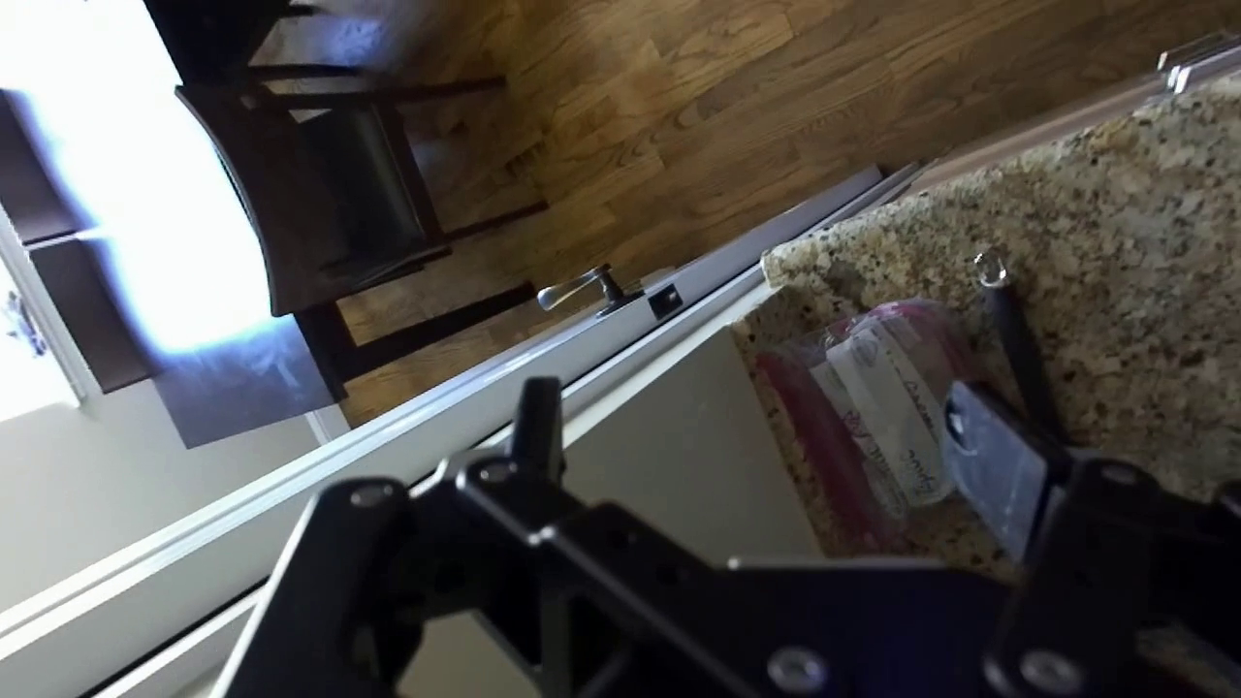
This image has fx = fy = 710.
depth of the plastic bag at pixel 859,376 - 23.4 inches.
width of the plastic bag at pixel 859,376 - 6.4 inches.
